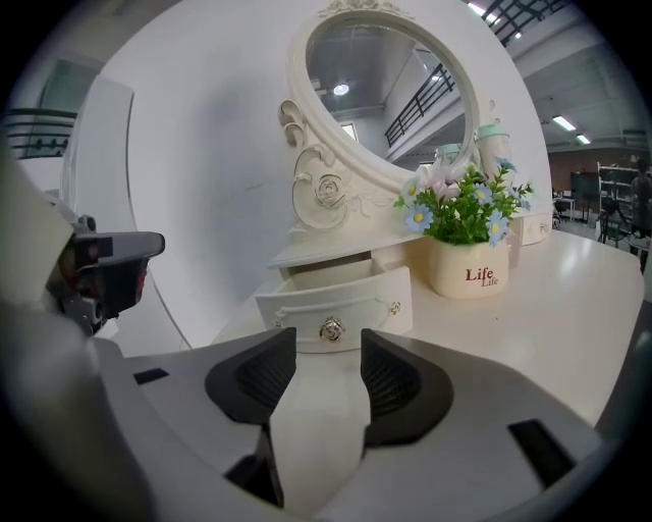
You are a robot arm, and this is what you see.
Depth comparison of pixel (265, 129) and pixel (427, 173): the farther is pixel (265, 129).
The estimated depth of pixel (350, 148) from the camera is twenty-seven centimetres.
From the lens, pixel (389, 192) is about thirty centimetres away.
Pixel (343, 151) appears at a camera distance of twenty-seven centimetres.
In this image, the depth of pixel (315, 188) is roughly thirty-one centimetres.
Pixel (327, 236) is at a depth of thirty-three centimetres.
